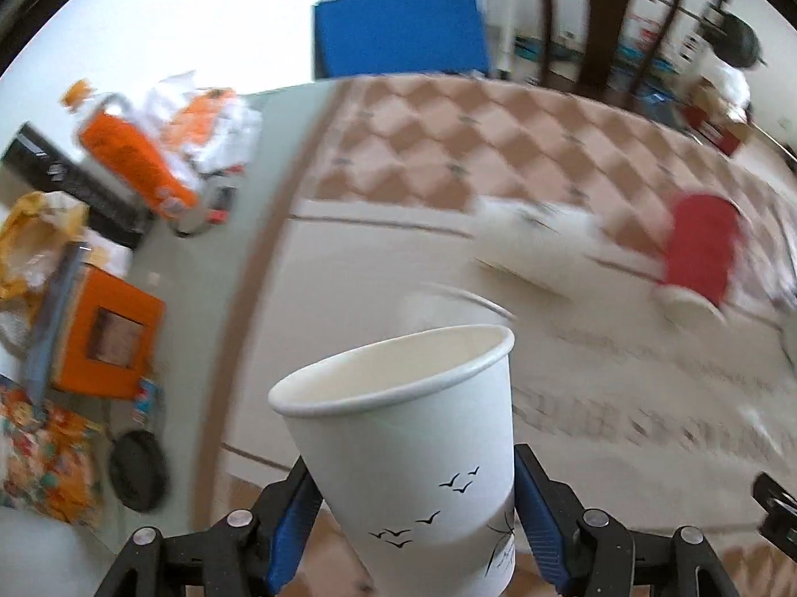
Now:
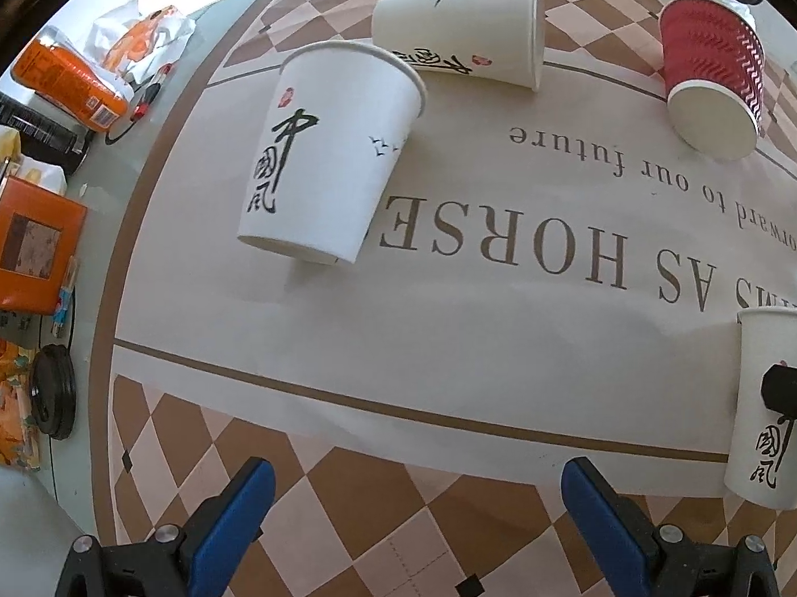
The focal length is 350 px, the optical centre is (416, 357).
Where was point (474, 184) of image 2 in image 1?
[525, 372]
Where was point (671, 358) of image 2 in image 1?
[635, 478]
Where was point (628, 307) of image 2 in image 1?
[611, 451]
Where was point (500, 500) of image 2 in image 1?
[530, 564]
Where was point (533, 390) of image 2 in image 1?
hidden
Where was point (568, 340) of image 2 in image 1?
[573, 473]
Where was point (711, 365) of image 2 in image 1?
[662, 479]
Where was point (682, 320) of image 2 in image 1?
[645, 454]
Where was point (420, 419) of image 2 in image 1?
hidden
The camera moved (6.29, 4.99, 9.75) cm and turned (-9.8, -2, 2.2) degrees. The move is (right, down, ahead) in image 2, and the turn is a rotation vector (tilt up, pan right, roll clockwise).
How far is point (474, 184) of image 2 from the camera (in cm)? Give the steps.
In image 1: (525, 372)
Lens distortion: too large to triangulate
Depth by eye ~ 15.5 cm
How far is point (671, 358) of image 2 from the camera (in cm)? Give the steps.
In image 1: (635, 478)
Lens distortion: too large to triangulate
Depth by eye ~ 13.7 cm
